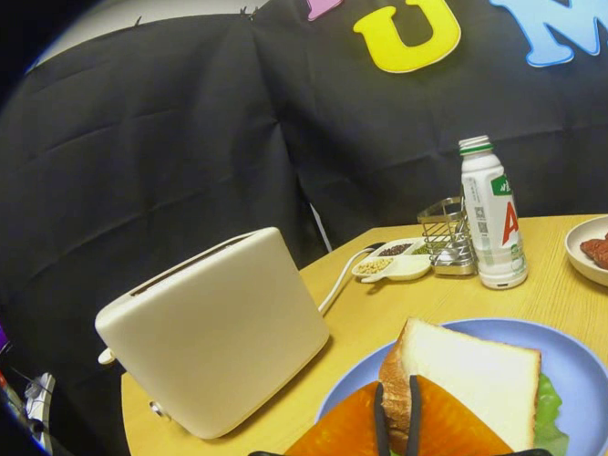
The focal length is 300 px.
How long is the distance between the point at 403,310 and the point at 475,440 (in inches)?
11.76

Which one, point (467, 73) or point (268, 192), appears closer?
point (467, 73)

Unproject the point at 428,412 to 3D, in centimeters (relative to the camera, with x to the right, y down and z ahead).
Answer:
(4.3, 8.1, 8.6)

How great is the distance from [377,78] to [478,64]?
29.8 cm

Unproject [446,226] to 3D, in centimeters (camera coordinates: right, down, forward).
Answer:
(18.4, -0.5, 36.0)

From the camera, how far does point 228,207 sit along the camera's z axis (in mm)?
1030

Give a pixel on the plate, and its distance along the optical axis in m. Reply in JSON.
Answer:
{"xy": [588, 372], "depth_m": 0.101}

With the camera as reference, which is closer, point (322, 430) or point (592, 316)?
point (322, 430)

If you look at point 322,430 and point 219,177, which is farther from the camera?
point 219,177

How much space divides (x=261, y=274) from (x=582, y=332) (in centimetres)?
30.2

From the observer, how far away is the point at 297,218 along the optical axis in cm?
116.6

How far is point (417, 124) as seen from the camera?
0.692 meters

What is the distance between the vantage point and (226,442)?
0.214m

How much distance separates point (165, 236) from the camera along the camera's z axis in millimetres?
904

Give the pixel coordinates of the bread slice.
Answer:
[474,372]

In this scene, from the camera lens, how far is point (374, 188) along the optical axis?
0.879m

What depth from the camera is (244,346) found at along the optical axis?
257 millimetres

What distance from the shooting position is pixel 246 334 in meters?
0.260

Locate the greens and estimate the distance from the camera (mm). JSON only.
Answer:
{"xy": [550, 412], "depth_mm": 95}

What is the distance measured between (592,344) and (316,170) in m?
1.015
